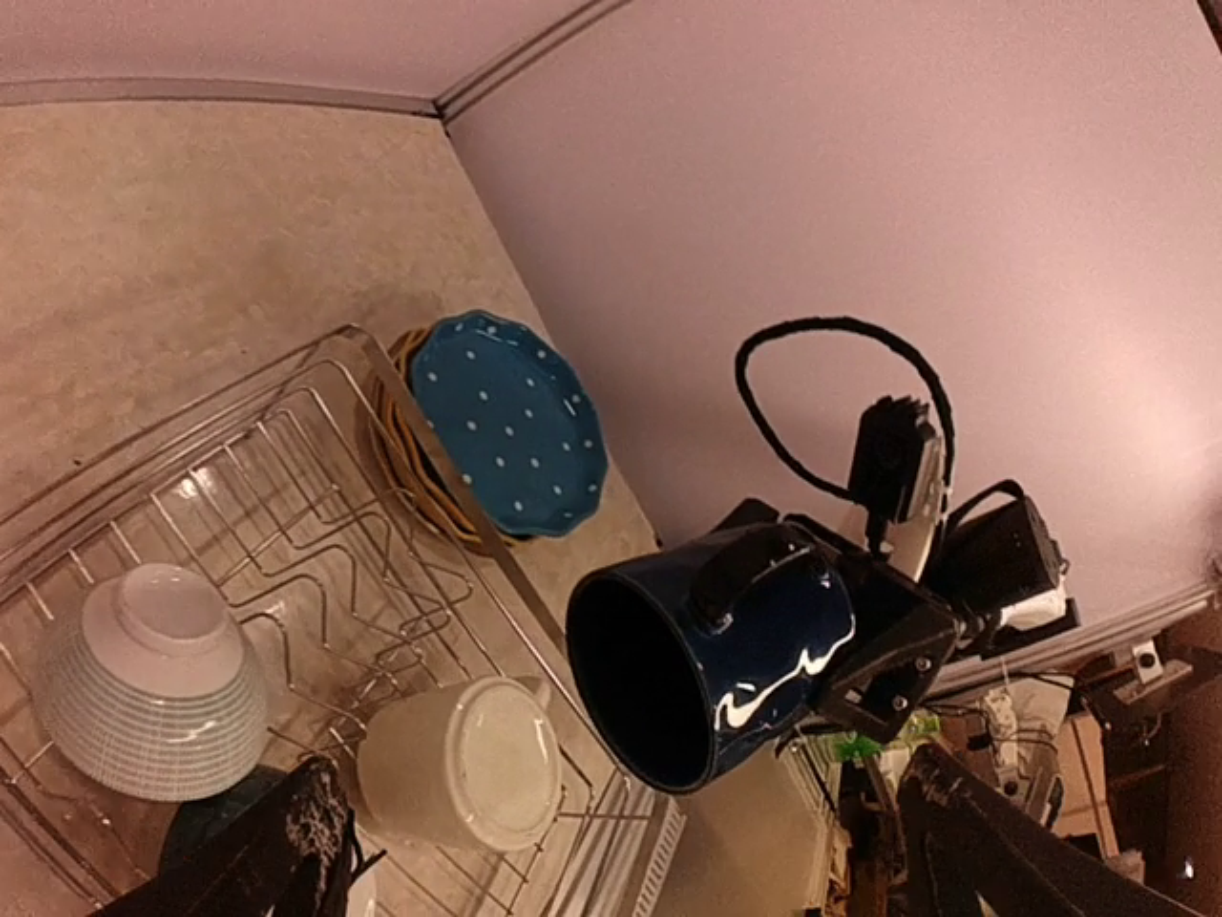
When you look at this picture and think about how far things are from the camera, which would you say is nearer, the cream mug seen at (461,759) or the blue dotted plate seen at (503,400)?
cream mug
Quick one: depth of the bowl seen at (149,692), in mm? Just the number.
196
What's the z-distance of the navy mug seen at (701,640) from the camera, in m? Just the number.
0.208
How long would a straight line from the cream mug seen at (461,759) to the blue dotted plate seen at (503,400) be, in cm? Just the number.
30.9
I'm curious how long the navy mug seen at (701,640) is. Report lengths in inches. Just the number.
4.3
